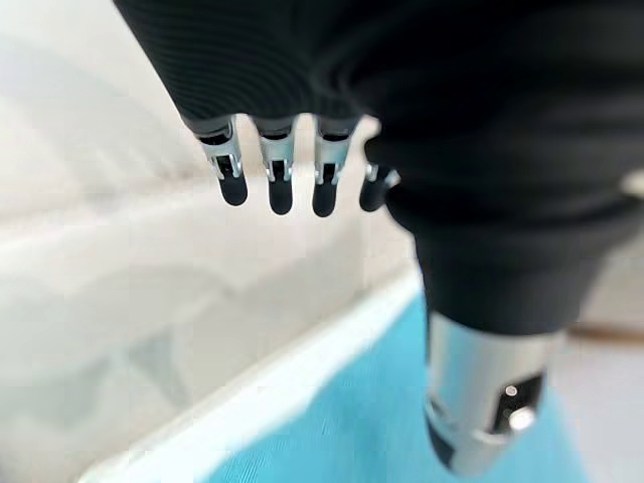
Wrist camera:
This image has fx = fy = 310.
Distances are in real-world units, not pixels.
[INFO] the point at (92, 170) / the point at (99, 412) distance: 17.1 centimetres
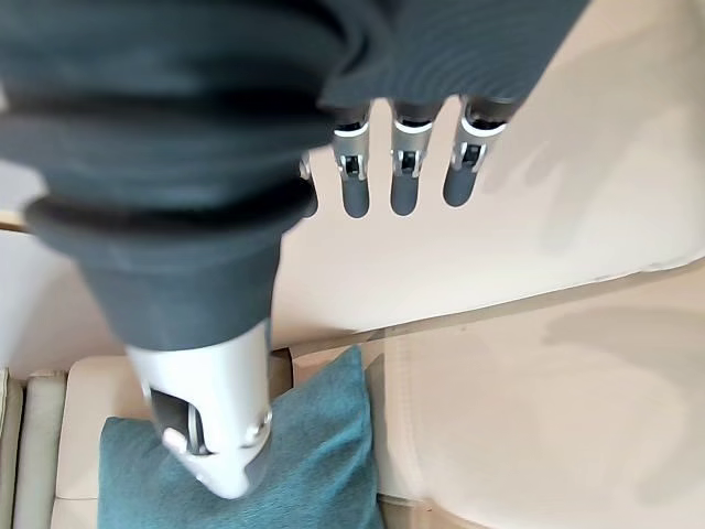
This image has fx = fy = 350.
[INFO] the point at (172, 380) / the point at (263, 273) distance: 2.8 centimetres
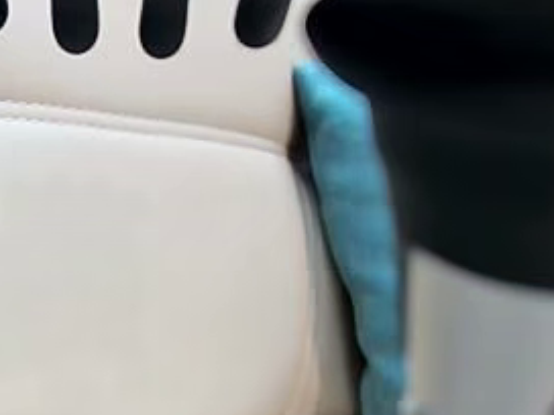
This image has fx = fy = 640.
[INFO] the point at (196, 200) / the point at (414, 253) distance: 28.6 centimetres
